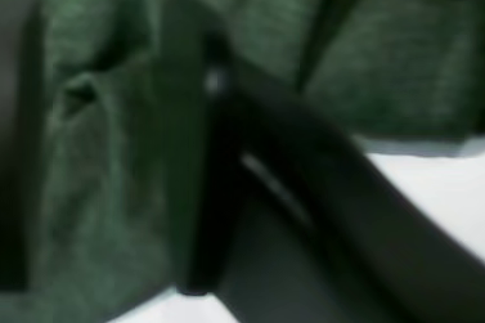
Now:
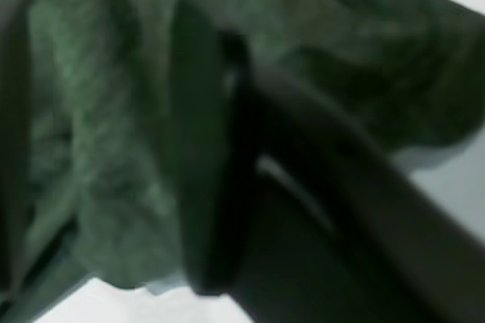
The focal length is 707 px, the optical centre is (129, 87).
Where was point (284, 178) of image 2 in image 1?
on the gripper
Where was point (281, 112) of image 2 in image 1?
on the gripper
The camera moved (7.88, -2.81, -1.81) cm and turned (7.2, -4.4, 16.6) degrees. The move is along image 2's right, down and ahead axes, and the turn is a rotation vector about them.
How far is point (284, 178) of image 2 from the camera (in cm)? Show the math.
Match in image 1: it moves with the camera, so can't triangulate
Depth by eye: about 8.1 cm
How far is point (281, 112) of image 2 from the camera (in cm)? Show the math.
Match in image 1: it moves with the camera, so can't triangulate
Depth by eye: about 8.4 cm
